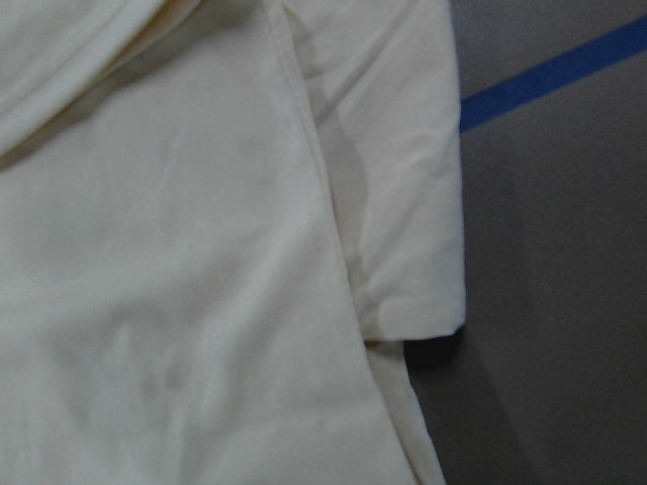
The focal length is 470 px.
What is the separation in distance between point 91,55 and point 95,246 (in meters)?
0.073

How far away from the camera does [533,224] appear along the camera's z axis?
14.9cm

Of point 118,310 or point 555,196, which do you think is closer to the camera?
point 555,196

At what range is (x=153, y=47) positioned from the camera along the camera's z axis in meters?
0.174

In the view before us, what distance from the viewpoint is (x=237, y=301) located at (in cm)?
16.6

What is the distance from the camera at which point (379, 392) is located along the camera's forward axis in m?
0.156

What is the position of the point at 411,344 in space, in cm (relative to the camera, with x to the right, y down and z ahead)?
(2.9, 3.5, 15.7)

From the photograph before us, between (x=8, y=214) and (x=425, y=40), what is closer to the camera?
(x=425, y=40)

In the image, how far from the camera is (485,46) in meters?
0.154

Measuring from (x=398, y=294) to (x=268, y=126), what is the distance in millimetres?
74

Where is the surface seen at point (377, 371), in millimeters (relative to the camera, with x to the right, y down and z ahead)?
(18, 44, 156)

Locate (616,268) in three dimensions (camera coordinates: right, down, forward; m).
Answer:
(0.090, 0.008, 0.144)

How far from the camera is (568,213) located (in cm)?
14.7

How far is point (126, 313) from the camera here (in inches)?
6.85

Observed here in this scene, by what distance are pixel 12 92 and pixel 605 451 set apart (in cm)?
24.9

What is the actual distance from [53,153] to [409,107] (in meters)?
0.138

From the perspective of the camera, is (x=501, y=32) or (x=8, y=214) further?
(x=8, y=214)

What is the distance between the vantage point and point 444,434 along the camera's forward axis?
0.153 metres

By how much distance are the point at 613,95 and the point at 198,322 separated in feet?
0.514

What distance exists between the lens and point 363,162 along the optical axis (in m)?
0.160

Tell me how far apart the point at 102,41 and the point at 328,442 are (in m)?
0.168
